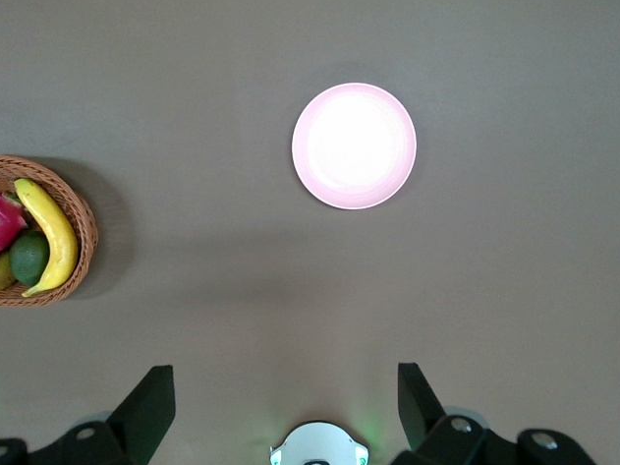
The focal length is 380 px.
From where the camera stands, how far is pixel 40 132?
638mm

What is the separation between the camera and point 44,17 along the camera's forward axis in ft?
1.978

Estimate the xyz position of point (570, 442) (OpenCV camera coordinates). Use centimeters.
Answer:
(6.5, 5.3, 9.4)

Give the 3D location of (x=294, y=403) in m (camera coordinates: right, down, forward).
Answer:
(-0.030, 0.327, 0.723)

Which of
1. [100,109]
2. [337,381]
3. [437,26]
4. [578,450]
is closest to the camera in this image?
[578,450]

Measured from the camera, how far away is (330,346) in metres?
0.697

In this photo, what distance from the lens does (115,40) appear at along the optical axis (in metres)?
0.606

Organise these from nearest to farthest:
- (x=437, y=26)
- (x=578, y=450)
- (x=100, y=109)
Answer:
(x=578, y=450) → (x=437, y=26) → (x=100, y=109)

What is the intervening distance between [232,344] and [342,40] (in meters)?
0.556

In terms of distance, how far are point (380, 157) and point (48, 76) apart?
1.839 ft

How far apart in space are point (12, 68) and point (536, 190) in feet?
2.920

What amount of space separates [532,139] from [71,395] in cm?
96.0

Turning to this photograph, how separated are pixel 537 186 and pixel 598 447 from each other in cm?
52.8

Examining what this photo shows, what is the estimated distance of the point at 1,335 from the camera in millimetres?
713

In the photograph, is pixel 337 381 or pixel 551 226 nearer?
pixel 551 226

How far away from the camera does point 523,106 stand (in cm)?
60.7

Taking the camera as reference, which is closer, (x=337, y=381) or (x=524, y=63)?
(x=524, y=63)

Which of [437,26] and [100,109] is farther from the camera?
[100,109]

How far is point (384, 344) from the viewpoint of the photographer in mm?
694

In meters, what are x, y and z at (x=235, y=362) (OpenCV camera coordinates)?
(-0.140, 0.243, 0.709)

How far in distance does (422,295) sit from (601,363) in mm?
361

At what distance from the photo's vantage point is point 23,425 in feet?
2.462

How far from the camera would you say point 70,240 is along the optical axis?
610 mm
